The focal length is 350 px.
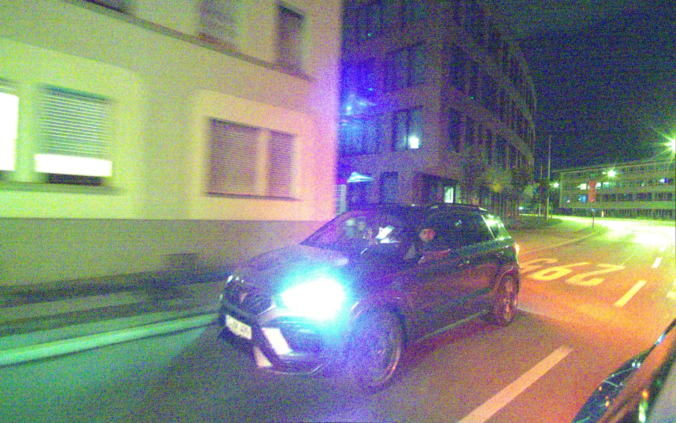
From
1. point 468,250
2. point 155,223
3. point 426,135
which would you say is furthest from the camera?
point 426,135

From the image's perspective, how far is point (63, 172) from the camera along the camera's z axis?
6258 mm

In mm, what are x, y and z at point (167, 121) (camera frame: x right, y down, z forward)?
(-3345, -1654, 7023)

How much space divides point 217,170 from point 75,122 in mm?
2681

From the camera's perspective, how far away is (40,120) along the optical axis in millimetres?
5850

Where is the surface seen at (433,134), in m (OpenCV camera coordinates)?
(6.43, -4.49, 22.53)

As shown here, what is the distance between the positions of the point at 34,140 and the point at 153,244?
250 centimetres

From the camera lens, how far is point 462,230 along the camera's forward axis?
4.17 m

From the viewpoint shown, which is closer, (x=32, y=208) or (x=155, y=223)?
(x=32, y=208)

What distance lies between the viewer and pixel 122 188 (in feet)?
21.6

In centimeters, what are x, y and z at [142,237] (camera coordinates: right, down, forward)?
(-367, 56, 673)

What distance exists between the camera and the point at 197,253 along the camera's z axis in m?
7.42

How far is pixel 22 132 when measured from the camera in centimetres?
564

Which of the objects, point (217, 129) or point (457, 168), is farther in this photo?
point (457, 168)

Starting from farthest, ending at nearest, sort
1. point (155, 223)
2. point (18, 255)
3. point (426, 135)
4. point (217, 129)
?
point (426, 135)
point (217, 129)
point (155, 223)
point (18, 255)

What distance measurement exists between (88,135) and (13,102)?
3.54 ft

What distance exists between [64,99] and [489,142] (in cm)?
2981

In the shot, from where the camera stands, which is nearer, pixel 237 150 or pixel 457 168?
pixel 237 150

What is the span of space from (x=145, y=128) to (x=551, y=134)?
46232 millimetres

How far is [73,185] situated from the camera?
6.04m

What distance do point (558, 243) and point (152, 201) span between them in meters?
15.2

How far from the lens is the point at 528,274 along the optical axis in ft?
27.4

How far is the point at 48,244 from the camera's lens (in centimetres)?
582
